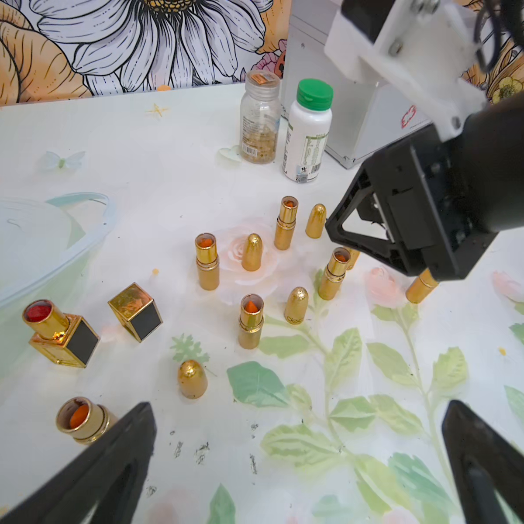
Query: How far is the green lid at pixel 315,94 from where the fingertips are?
Result: 0.306 m
Query: my fingertips and the pale translucent bowl at pixel 102,217: how far apart?
Result: 0.312 m
Query: Are my finger tips less than 0.13 m off from the black-and-gold square lipstick at pixel 59,331? True or false?
Result: False
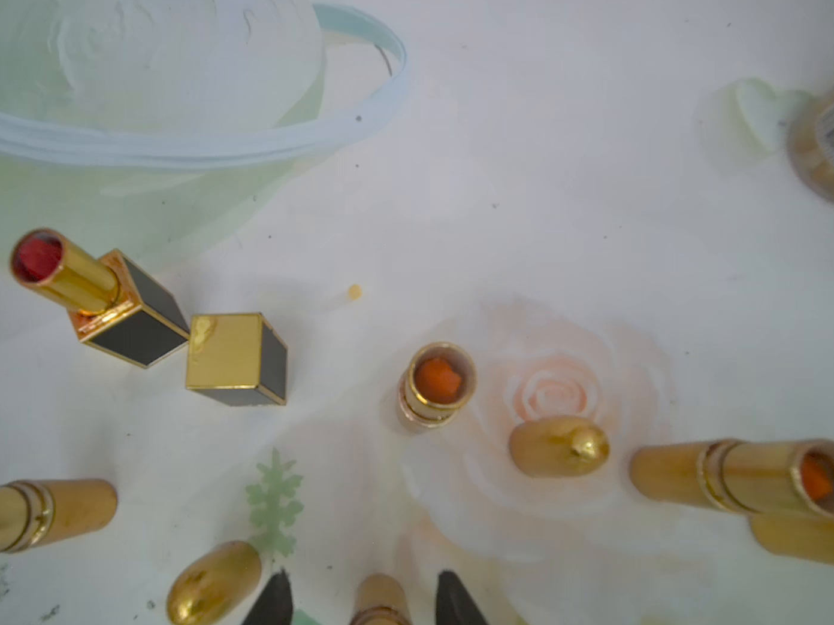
Query: How far is the pale green printed planet at pixel 127,109 from where the fingertips are?
Result: 0.219 m
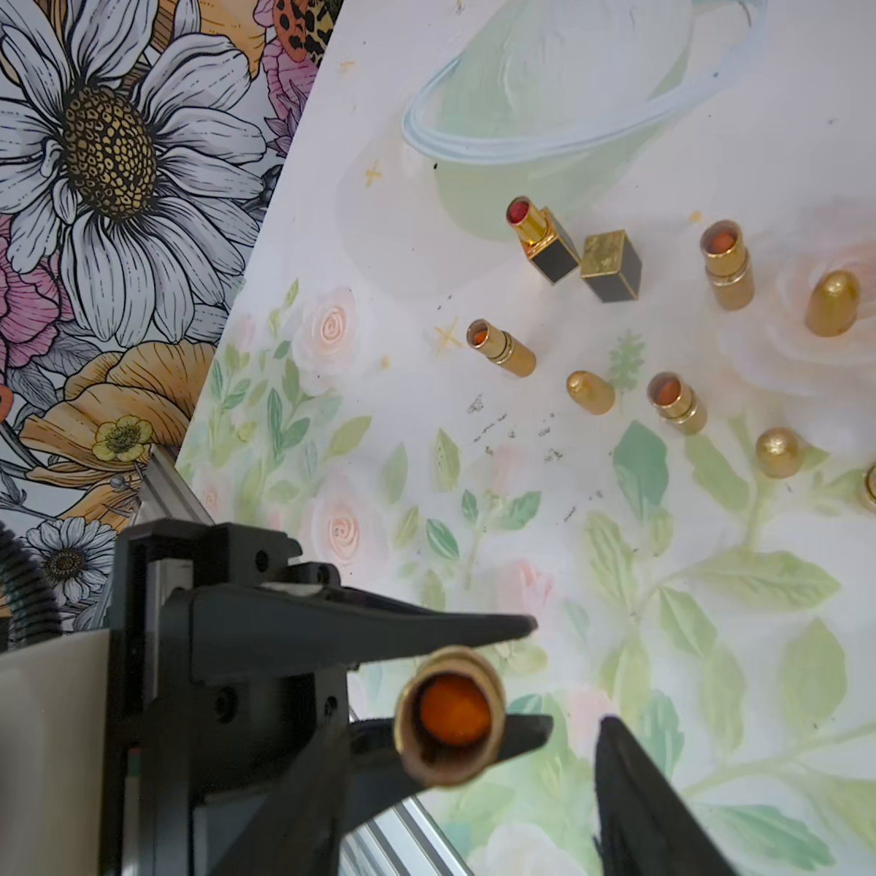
Query: How far is the gold lipstick at pixel 455,709 from where the fingertips are?
Result: 0.019 m
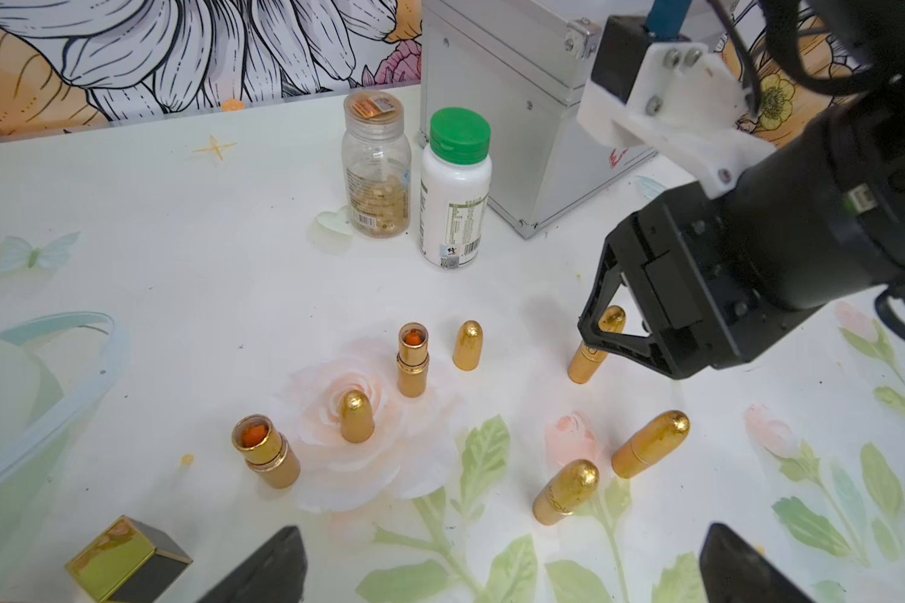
Query: How far is the loose cap at pixel 357,416 from where the fingertips are?
Result: 0.162 m
